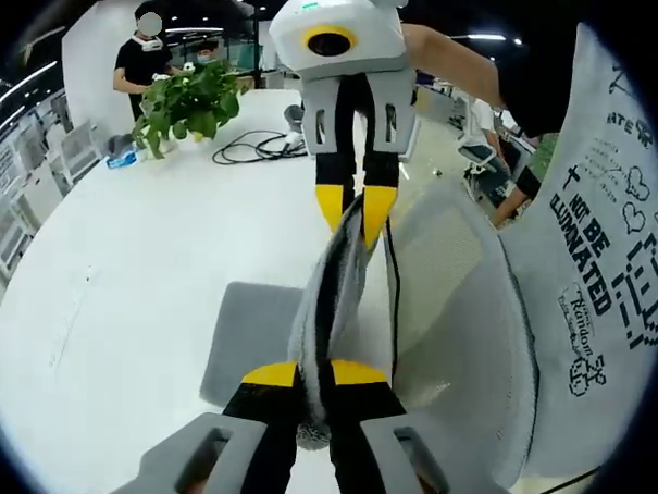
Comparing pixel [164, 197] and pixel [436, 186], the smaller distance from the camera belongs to pixel [436, 186].
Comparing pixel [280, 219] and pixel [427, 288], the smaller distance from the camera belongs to pixel [427, 288].
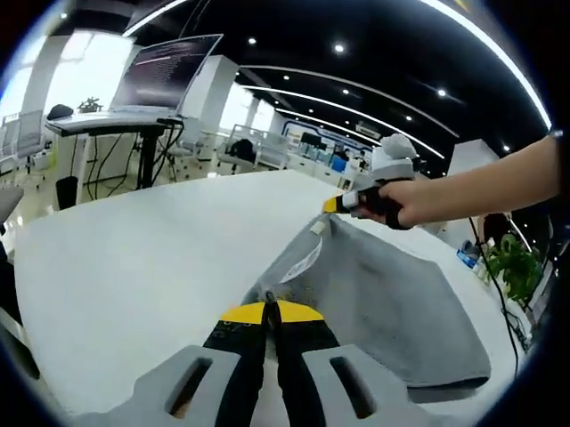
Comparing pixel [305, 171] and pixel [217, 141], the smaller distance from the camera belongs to pixel [305, 171].
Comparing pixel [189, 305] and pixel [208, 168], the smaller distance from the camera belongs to pixel [189, 305].
